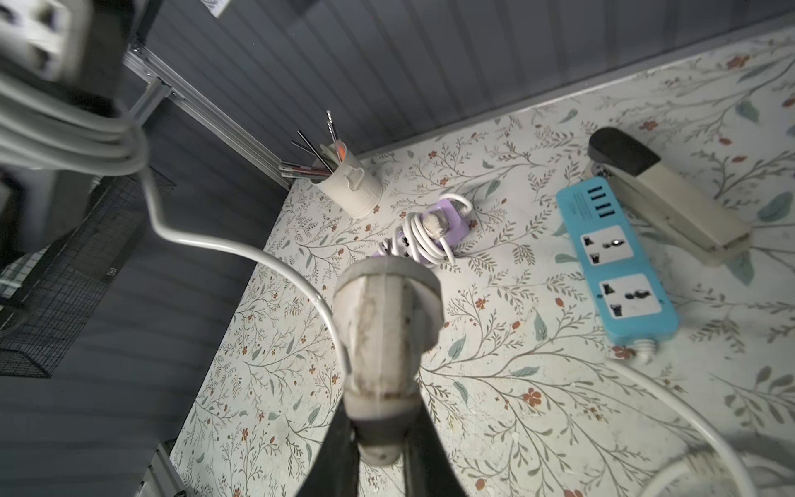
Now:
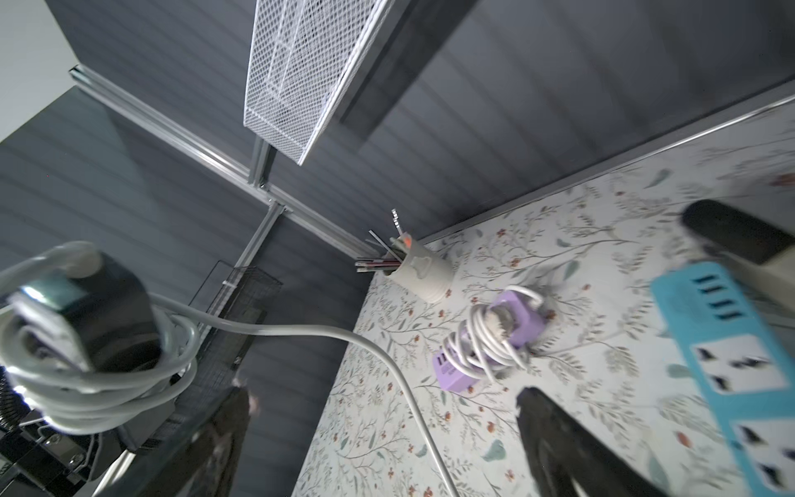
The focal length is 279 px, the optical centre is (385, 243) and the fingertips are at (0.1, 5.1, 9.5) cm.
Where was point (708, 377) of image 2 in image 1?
[588, 255]
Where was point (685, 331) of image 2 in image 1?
[577, 226]
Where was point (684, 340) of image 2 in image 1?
[576, 232]
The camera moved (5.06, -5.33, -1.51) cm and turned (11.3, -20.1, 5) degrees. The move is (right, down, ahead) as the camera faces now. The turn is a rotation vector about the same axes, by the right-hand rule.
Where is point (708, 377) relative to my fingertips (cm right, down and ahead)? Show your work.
Same point in image 1: (588, 255)
Lens distortion: small
Without the rotation = (588, 255) rotated by (-11.3, 20.1, -5) degrees = (815, 298)
Parallax in x = 815 - 708 = 107 px
Pixels from centre = 815 - 385 = 430 px
Depth = (focal length * move right - pixels from centre * move ahead) / parallax = (279 * 5.06 - 430 * (-1.51)) / 107 = (1411.74 - (-649.3)) / 107 = 2061.04 / 107 = 19.3 cm
Right of the camera ≈ 22.4 cm
Down from the camera ≈ 8.6 cm
From the fingertips = (right, down, depth) - fingertips = (22.4, 8.6, 19.3) - (0.1, 5.1, 9.5) = (22.3, 3.5, 9.8) cm
Between the fingers? no
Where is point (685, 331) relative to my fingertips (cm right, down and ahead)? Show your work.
Same point in image 1: (577, 226)
Lens distortion: small
Without the rotation = (577, 226) rotated by (-11.3, 20.1, -5) degrees = (777, 257)
Parallax in x = 777 - 685 = 92 px
Pixels from centre = 777 - 385 = 392 px
Depth = (focal length * move right - pixels from centre * move ahead) / parallax = (279 * 5.06 - 392 * (-1.51)) / 92 = (1411.74 - (-591.92)) / 92 = 2003.66 / 92 = 21.8 cm
Right of the camera ≈ 23.6 cm
Down from the camera ≈ 6.4 cm
From the fingertips = (right, down, depth) - fingertips = (23.6, 6.4, 21.8) - (0.1, 5.1, 9.5) = (23.5, 1.3, 12.3) cm
Between the fingers? no
